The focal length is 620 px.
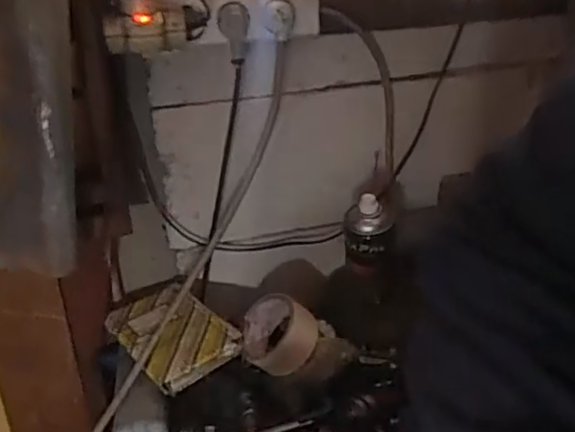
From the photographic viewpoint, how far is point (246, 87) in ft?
2.59

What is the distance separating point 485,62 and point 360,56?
20.3 centimetres

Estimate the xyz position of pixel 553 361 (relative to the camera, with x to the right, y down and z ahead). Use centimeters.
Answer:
(13.3, 7.2, 31.2)

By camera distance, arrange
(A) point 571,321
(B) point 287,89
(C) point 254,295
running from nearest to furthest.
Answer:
(A) point 571,321 < (B) point 287,89 < (C) point 254,295

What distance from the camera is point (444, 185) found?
3.207 feet

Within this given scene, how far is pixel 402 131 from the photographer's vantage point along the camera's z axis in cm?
91.3

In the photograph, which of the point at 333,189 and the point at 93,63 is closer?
the point at 93,63

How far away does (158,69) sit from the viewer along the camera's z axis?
29.25 inches

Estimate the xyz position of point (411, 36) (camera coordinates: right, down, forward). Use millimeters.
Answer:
(168, -242, 843)

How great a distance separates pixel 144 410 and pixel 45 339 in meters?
0.26

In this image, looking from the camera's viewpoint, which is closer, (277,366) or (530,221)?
(530,221)

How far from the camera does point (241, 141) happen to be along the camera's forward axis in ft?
2.79

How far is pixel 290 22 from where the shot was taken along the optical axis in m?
0.73

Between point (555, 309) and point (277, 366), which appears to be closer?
point (555, 309)

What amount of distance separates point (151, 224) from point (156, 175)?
0.229 feet

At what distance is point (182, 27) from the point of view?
26.00 inches

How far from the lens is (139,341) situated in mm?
741

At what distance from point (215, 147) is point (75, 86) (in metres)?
0.25

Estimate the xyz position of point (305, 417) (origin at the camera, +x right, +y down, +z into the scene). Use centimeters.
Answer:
(2.0, 23.1, 71.4)

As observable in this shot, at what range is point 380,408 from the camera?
0.71 metres

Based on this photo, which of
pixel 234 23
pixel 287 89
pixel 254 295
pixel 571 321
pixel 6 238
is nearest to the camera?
pixel 571 321

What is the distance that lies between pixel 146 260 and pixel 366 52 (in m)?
0.41

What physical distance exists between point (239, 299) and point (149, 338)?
22.3cm
